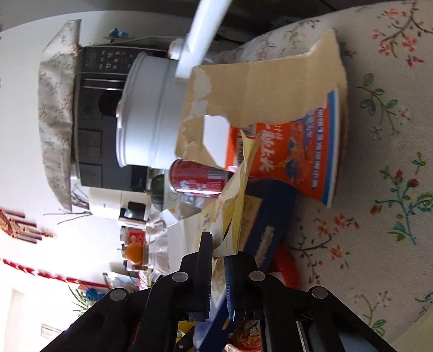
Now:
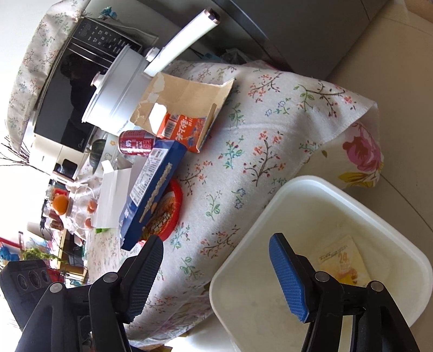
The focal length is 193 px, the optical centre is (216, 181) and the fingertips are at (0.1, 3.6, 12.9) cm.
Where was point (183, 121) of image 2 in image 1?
[266, 133]
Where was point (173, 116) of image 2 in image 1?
[244, 129]
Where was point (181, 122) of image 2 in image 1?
[262, 137]
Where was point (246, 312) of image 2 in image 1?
out of view
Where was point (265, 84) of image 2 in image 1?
[403, 26]
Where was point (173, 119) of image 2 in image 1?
[246, 134]
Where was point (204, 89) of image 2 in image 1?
[279, 68]
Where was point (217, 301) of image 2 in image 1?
out of view
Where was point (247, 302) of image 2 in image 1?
out of view
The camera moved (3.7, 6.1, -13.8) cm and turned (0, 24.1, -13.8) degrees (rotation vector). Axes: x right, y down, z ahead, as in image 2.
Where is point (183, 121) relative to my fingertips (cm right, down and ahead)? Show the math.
Same point in image 1: (266, 133)
Lens distortion: too large to triangulate
Depth by eye ≈ 31.2 cm
Right of the camera ≈ -5.6 cm
Down from the camera ≈ -10.1 cm
From the fingertips = (right, down, depth) − fingertips = (-5.6, -10.1, 31.2) − (0.1, 3.6, 12.9) = (-5.7, -13.7, 18.3) cm
Between the fingers? no
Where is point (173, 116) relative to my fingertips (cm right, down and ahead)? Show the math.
Same point in image 1: (244, 129)
Lens distortion: too large to triangulate
Depth by eye ≈ 31.8 cm
Right of the camera ≈ -7.6 cm
Down from the camera ≈ -11.3 cm
From the fingertips = (right, down, depth) − fingertips = (-7.6, -11.3, 31.8) − (0.1, 3.6, 12.9) = (-7.7, -14.9, 18.9) cm
Between the fingers? no
